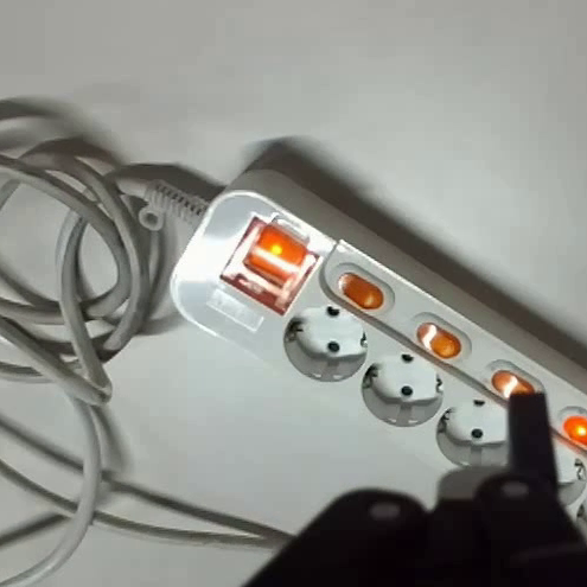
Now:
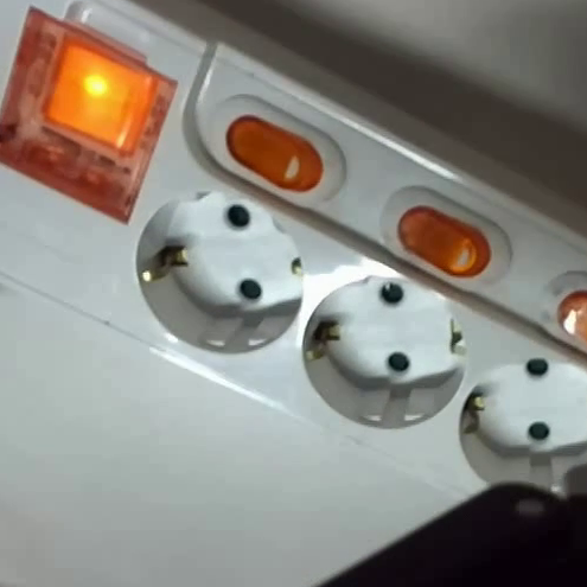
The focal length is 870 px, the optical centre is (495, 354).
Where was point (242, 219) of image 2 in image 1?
[334, 312]
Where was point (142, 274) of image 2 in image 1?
[285, 339]
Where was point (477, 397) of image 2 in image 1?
[447, 414]
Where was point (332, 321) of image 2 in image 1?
[374, 367]
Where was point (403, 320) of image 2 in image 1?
[411, 370]
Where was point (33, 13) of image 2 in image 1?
[255, 218]
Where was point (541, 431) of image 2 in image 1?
[478, 433]
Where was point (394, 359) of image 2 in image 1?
[404, 389]
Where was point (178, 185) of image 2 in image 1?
[312, 300]
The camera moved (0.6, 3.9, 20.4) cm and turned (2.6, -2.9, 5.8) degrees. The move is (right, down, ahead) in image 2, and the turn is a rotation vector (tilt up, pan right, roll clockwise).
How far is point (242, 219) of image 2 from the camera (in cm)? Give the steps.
Same point in image 1: (334, 312)
Lens distortion: small
Without the rotation = (334, 312) rotated by (-2.6, 2.9, -5.8) degrees = (378, 366)
Parallax in y = 366 - 219 = 147 px
Pixels from centre = 366 - 354 = 12 px
Depth = (focal length * move down - pixels from centre * move ahead) / parallax = (870 * 3.9 - 12 * 20.4) / 147 = (3393 - 244.8) / 147 = 3148.2 / 147 = 21.4 cm
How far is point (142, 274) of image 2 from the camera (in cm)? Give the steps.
Same point in image 1: (285, 339)
Lens distortion: small
Without the rotation = (285, 339) rotated by (-2.6, 2.9, -5.8) degrees = (332, 397)
Parallax in x = 332 - 142 = 190 px
Pixels from centre = 332 - 495 = -163 px
Depth = (focal length * move right - pixels from centre * move ahead) / parallax = (870 * 0.6 - (-163) * 20.4) / 190 = (522 - (-3325.2)) / 190 = 3847.2 / 190 = 20.2 cm
